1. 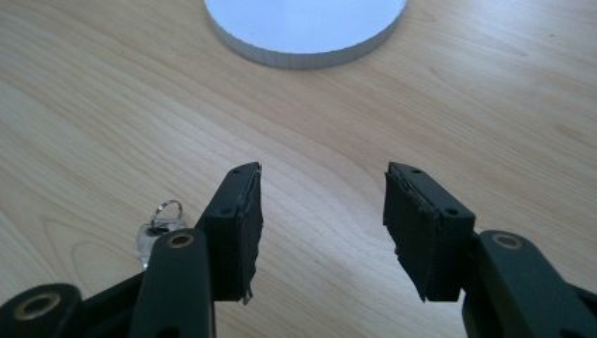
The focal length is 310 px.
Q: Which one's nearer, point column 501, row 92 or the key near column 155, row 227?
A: That would be the key near column 155, row 227.
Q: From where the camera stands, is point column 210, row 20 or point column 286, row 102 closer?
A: Should be point column 286, row 102.
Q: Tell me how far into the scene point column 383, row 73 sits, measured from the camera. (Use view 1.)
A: 0.226 m, roughly.
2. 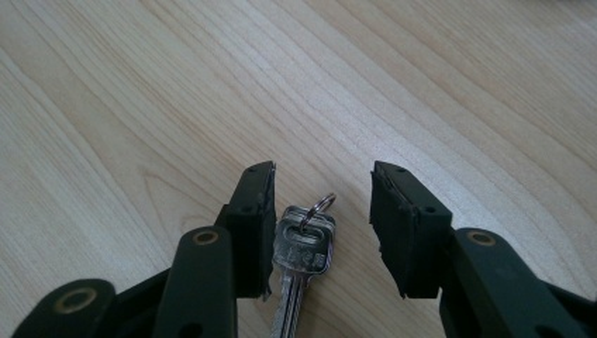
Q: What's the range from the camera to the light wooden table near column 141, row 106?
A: It's roughly 0.146 m from the lens.
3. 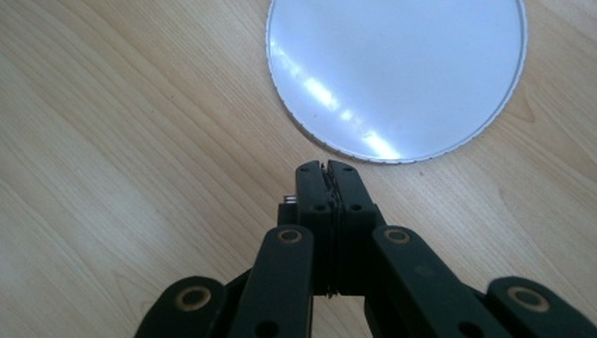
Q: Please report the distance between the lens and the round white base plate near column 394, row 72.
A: It's roughly 0.202 m from the lens.
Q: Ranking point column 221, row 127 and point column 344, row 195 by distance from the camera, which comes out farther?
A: Point column 221, row 127 lies farther out.
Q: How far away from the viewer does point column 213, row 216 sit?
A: I'd estimate 0.219 m.
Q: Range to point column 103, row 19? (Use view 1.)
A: Somewhere near 0.259 m.
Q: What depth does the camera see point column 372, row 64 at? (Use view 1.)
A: Point column 372, row 64 sits about 0.230 m away.
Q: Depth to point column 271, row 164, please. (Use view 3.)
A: It's about 0.217 m away.
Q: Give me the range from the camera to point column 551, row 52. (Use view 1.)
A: I'd estimate 0.229 m.
